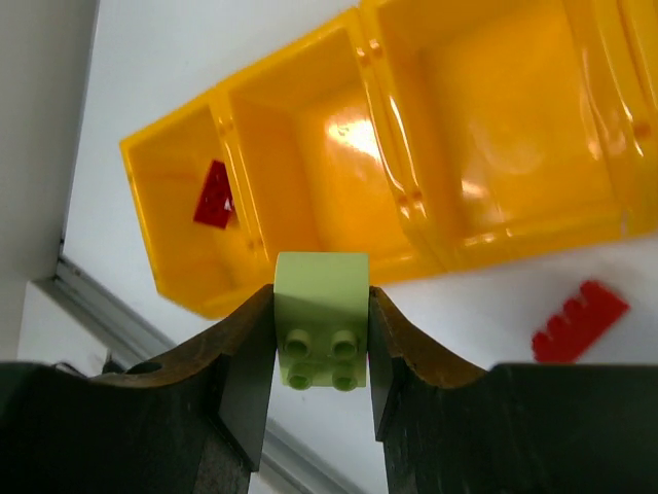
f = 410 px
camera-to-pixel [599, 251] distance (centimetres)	26.5
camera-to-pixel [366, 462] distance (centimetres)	36.8
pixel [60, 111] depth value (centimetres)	52.3
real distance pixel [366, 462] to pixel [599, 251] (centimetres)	26.6
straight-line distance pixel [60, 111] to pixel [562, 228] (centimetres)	59.7
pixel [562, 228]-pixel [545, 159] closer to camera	pixel [562, 228]
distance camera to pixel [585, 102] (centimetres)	25.7
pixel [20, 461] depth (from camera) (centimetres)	3.3
